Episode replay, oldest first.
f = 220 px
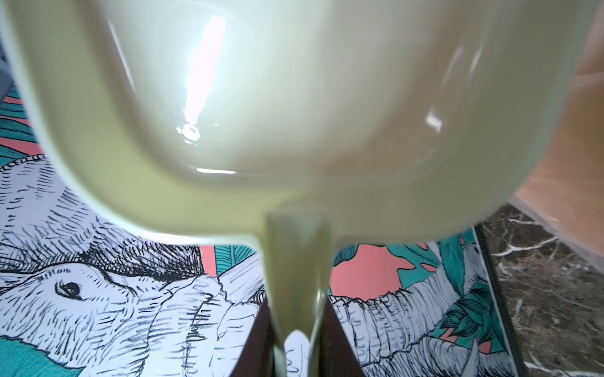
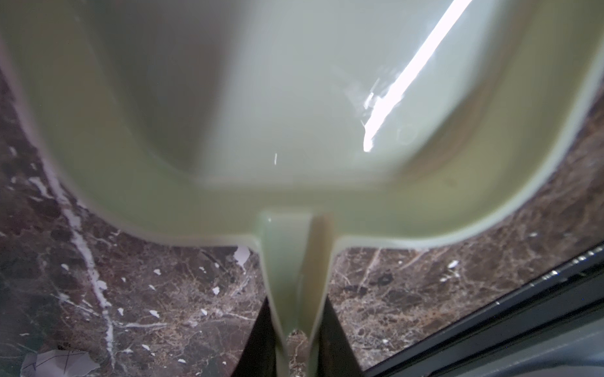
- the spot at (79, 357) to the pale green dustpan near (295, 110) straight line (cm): 25.8
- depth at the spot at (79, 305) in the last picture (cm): 14.5
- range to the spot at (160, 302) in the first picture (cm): 34.7
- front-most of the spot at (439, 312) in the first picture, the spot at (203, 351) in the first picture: spot at (203, 351) in the first picture
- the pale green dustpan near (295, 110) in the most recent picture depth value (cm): 7.2
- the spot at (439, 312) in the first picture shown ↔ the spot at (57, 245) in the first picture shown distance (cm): 67.8
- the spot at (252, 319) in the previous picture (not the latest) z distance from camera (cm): 36.9
